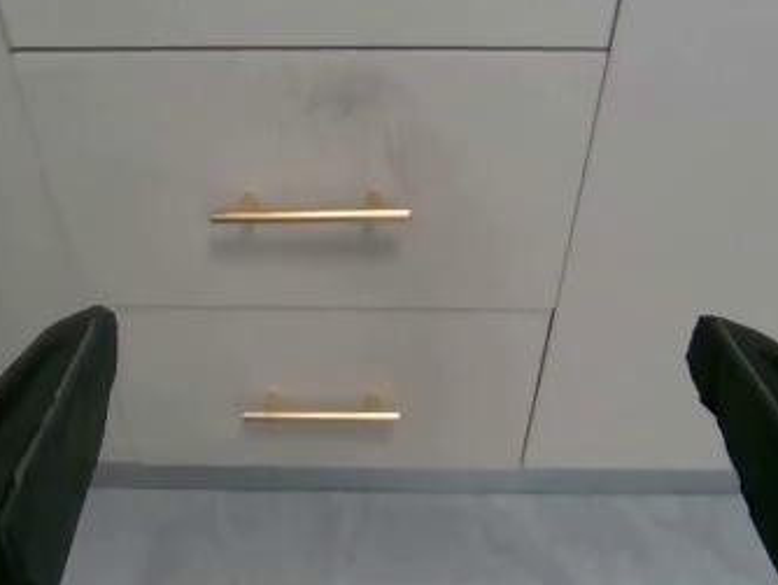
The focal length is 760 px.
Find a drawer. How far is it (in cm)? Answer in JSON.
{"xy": [178, 131], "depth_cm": 54.7}
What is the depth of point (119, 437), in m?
0.796
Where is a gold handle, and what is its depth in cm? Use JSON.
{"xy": [380, 213], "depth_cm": 57.7}
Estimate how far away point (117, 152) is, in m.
0.558
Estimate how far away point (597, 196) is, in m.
0.584
